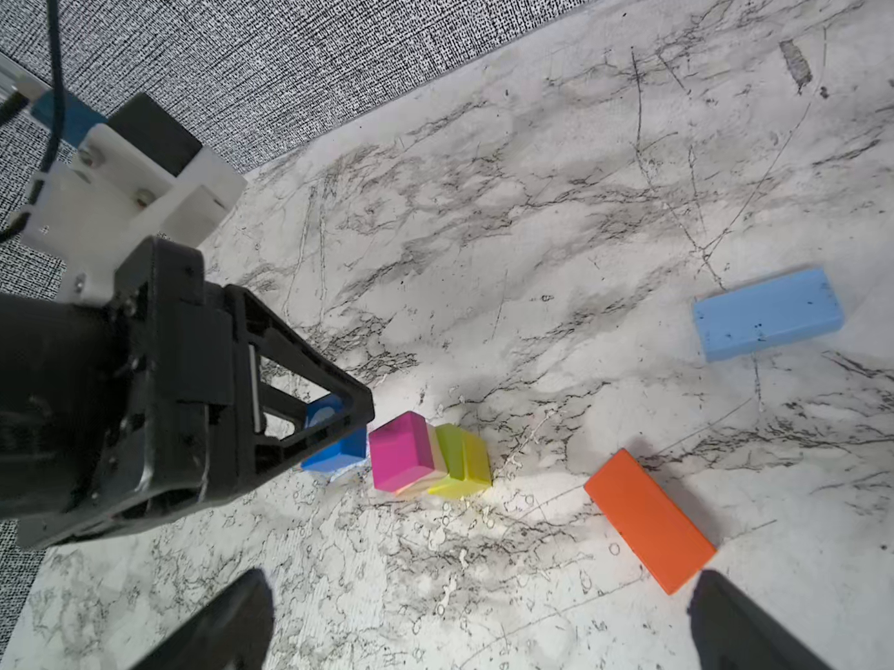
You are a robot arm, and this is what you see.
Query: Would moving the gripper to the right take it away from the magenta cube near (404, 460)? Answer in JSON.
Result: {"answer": true}
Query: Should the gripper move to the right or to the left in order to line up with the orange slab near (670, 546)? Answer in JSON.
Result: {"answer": "right"}
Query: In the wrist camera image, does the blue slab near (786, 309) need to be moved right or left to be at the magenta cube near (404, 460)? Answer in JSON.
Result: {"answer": "left"}
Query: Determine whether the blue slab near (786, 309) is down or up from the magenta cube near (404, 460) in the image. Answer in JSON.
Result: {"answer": "up"}
